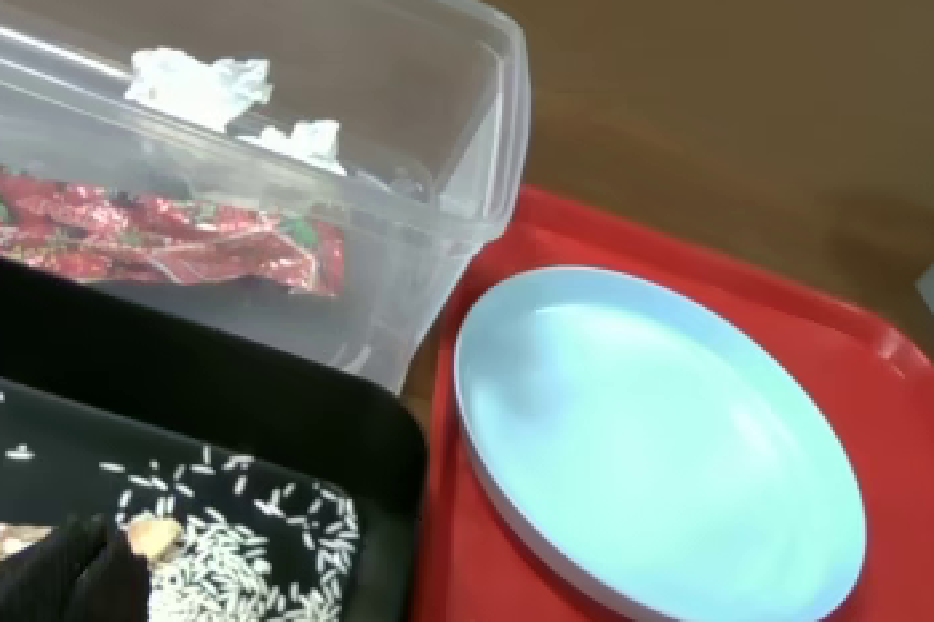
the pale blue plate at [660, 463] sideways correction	43 mm to the right
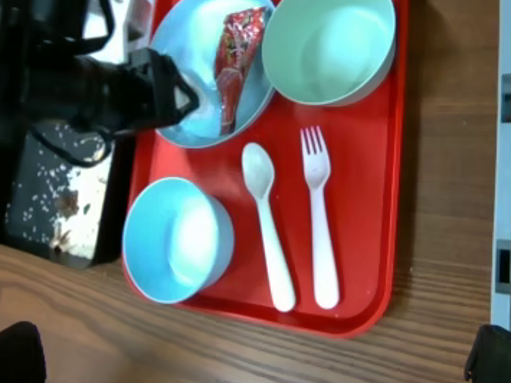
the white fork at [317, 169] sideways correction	51 mm to the right
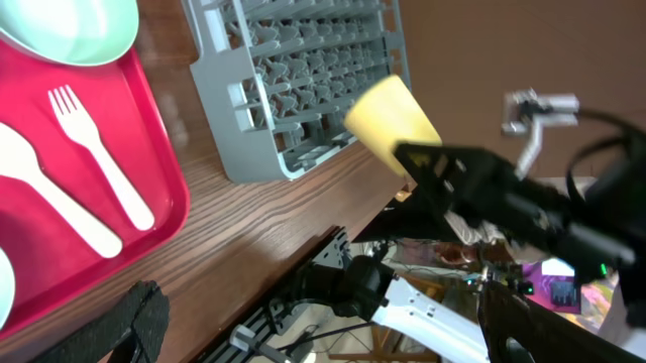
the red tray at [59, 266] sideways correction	241 mm to the left
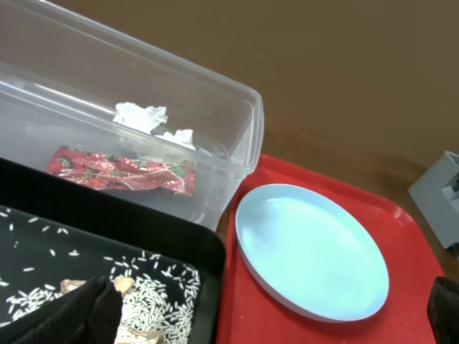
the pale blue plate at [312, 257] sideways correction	43 mm to the right
